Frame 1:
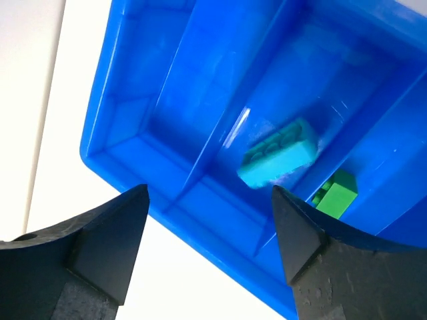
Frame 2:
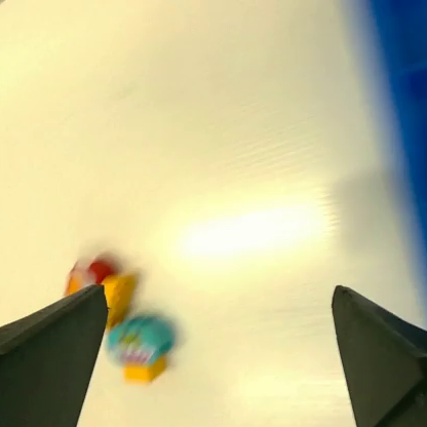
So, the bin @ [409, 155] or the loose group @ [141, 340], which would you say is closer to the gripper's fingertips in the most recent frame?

the bin

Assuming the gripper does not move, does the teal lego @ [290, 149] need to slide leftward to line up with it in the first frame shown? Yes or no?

yes

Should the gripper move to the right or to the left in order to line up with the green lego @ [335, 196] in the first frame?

right

